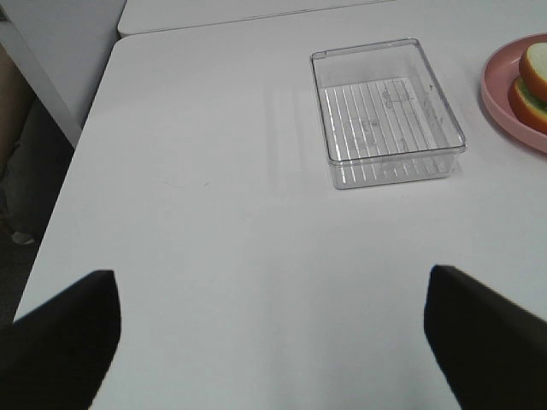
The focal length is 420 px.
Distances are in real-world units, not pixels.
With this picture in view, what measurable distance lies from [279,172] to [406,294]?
0.612ft

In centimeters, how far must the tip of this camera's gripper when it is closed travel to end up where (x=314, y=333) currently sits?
25.3

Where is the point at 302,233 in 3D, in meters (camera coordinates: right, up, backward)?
(0.031, -0.047, -0.418)

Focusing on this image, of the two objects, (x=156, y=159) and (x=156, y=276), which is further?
(x=156, y=159)

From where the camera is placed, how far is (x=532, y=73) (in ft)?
1.468

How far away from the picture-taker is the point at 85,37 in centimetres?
62.0

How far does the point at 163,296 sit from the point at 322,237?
16.0cm

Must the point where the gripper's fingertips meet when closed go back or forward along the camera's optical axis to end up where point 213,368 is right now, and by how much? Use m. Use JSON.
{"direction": "forward", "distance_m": 0.226}

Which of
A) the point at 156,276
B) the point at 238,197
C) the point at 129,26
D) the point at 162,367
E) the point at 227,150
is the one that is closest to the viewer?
the point at 162,367

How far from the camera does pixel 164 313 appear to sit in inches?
15.06

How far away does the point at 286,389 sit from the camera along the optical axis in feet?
1.078

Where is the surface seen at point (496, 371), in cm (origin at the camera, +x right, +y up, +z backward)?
(4.7, -3.9, -8.9)

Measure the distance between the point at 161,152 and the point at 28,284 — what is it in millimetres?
198

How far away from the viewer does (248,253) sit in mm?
411

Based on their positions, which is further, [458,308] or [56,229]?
[56,229]

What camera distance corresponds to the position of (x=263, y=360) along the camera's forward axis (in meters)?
0.345

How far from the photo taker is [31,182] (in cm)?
83.0

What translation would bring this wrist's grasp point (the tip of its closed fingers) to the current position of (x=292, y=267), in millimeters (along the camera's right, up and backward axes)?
(19, -45, -274)

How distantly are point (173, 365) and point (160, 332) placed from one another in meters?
0.032

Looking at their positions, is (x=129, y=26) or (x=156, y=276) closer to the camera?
(x=156, y=276)

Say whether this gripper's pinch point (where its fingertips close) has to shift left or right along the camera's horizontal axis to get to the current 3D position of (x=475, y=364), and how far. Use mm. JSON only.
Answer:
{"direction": "right", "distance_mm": 46}

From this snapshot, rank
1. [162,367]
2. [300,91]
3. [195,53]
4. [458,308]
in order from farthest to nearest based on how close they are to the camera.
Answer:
[195,53]
[300,91]
[162,367]
[458,308]

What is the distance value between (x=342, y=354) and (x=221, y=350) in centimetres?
9.9

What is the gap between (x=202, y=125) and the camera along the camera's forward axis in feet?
1.764

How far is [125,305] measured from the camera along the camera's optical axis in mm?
393

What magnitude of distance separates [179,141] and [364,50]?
255 millimetres

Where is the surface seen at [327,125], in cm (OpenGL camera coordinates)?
(6.7, 7.3, -50.3)
